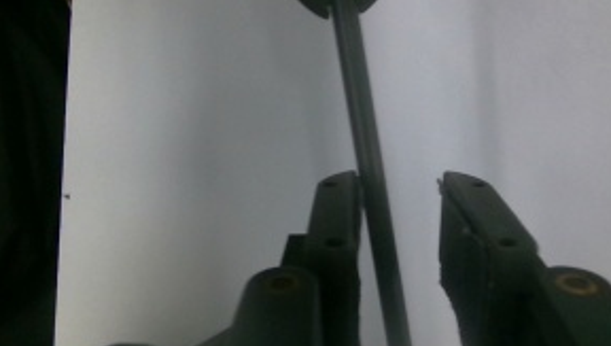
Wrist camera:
the point at [448, 236] z distance from camera (centimeters): 8.8
the point at [527, 58] distance from lens (centimeters): 15.6
measured distance the point at [448, 236] to the point at [431, 124] (centimeters): 8.1
